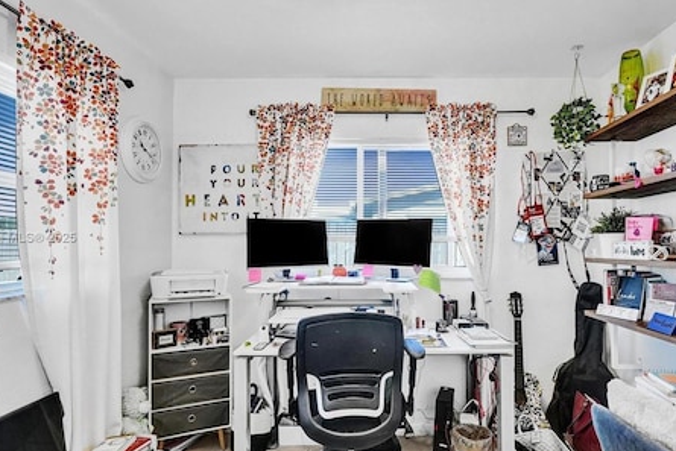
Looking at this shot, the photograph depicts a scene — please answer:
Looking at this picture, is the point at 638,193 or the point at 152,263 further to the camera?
the point at 152,263

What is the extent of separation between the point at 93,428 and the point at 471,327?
2126mm

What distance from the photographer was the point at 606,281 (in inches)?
91.2

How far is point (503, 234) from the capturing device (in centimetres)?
292

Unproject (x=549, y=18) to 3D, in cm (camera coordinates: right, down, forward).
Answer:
(113, -110, 217)

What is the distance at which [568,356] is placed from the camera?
2.83 m

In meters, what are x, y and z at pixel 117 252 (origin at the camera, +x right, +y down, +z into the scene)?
(-1.15, 0.15, 2.28)

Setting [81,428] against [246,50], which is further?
[246,50]

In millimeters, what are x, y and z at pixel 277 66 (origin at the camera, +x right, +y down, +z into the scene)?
(-394, -1067, 2867)

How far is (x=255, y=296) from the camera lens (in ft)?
9.91

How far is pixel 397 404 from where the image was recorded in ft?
5.88

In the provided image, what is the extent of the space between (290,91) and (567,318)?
8.45 ft

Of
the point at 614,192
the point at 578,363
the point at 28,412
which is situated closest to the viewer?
the point at 28,412

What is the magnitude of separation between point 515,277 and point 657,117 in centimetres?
131

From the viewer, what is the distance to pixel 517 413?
2.52 meters

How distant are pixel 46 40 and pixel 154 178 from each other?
3.50 feet

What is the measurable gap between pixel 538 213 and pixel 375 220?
3.88 feet

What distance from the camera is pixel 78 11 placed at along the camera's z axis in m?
2.26

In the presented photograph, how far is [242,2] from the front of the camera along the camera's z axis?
2.14m

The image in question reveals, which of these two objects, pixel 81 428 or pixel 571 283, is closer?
pixel 81 428

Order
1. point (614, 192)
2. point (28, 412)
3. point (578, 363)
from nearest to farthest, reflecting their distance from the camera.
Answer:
point (28, 412)
point (614, 192)
point (578, 363)

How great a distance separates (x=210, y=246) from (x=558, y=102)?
8.95ft

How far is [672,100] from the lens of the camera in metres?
1.80
